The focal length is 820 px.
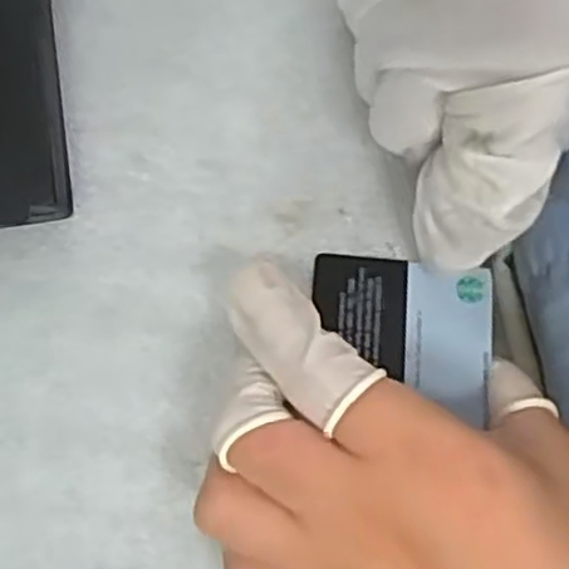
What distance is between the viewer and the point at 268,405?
210mm

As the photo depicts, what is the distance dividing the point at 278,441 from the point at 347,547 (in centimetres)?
3.0

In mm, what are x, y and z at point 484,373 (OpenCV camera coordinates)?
(58, 26, 251)

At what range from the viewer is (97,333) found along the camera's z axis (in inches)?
9.48

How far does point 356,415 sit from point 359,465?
0.01m

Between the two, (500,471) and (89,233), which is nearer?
(500,471)

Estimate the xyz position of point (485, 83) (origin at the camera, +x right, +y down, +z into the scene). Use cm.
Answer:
(4.9, -5.0, 20.6)

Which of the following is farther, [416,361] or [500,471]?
[416,361]

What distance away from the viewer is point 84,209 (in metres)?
0.24

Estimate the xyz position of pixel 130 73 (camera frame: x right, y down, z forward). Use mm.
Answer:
(-48, -66, 249)

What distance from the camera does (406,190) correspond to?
25.2 centimetres

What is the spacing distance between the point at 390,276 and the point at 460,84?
0.07 m

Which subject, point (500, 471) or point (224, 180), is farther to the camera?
point (224, 180)

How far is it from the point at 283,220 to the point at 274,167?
1.6 centimetres

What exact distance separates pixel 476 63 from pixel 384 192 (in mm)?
57

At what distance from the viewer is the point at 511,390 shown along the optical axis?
245mm

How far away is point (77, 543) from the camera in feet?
0.77

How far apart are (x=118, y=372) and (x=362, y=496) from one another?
8.0 centimetres

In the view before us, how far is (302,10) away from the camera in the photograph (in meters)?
0.26

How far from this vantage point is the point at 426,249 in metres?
0.24

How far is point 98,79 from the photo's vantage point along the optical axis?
0.25 m
